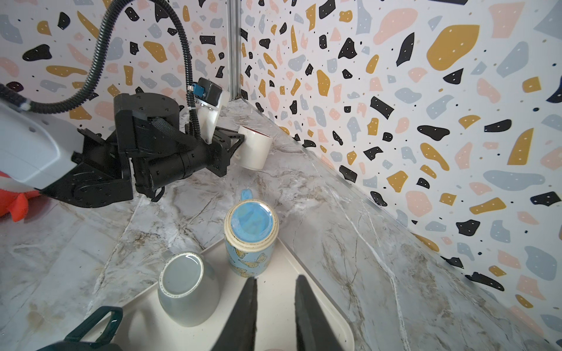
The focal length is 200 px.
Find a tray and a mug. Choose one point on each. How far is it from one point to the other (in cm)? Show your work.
Tray: at (147, 330), depth ≈ 28.9 cm
Mug: at (250, 221), depth ≈ 30.1 cm
Gap in the image plane ≈ 21.1 cm
Depth gap = 30.1 − 28.9 = 1.2 cm
Total distance = √(gap in the image plane² + depth gap²) = √(21.1² + 1.2²) = 21.1 cm
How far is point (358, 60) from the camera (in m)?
0.43
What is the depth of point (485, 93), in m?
0.32
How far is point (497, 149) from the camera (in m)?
0.33
